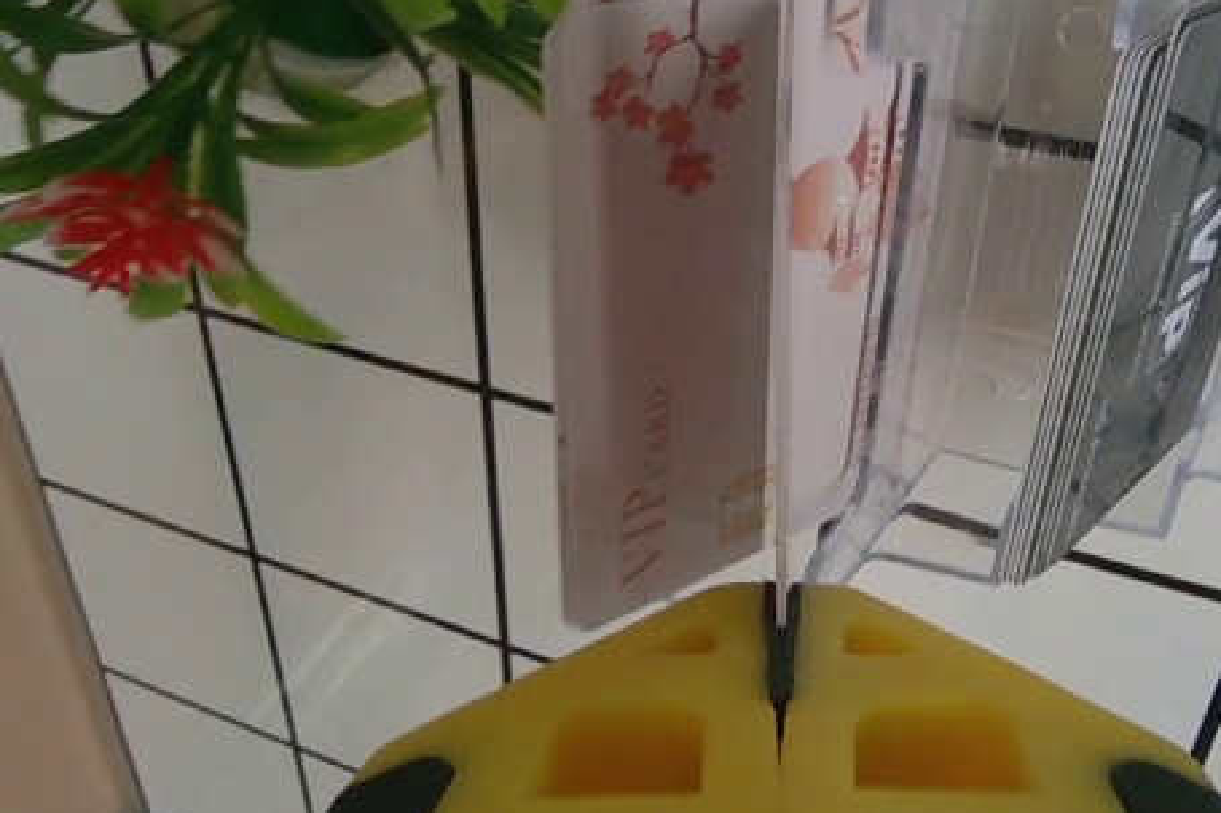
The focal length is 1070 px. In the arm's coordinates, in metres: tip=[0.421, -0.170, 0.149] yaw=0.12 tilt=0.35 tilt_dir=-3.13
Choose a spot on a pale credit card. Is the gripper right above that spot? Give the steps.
Pale credit card: at (666, 304)
Going straight down, the gripper lands at: (1015, 161)
Offset right in the image ≈ -0.027 m
Offset up in the image ≈ 0.013 m (as if seen from straight overhead; perspective puts the point's pixel below the landing spot)
Image right, in the arm's axes = (cos(yaw), sin(yaw)) = (cos(0.12), sin(0.12)) = (0.993, 0.120)
Image up, in the arm's axes = (-sin(yaw), cos(yaw)) = (-0.120, 0.993)
Move = offset right × image right + offset up × image up = -0.027 × (0.993, 0.120) + 0.013 × (-0.120, 0.993) = (-0.028, 0.010) m
Target = tip + move = (0.421, -0.170) + (-0.028, 0.010) = (0.393, -0.160) m
Length of the move = √((-0.028)² + 0.010²) = 0.030 m
Lined up (within 0.02 m)? 0.030 ≥ 0.02, so no
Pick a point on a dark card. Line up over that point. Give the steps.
Dark card: at (1176, 250)
Going straight down, the gripper lands at: (1015, 161)
Offset right in the image ≈ 0.030 m
Offset up in the image ≈ 0.009 m (as if seen from straight overhead; perspective puts the point's pixel below the landing spot)
Image right, in the arm's axes = (cos(yaw), sin(yaw)) = (cos(0.12), sin(0.12)) = (0.993, 0.120)
Image up, in the arm's axes = (-sin(yaw), cos(yaw)) = (-0.120, 0.993)
Move = offset right × image right + offset up × image up = 0.030 × (0.993, 0.120) + 0.009 × (-0.120, 0.993) = (0.029, 0.013) m
Target = tip + move = (0.421, -0.170) + (0.029, 0.013) = (0.450, -0.157) m
Length of the move = √(0.029² + 0.013²) = 0.032 m
Lined up already (within 0.02 m)? 0.032 ≥ 0.02, so no
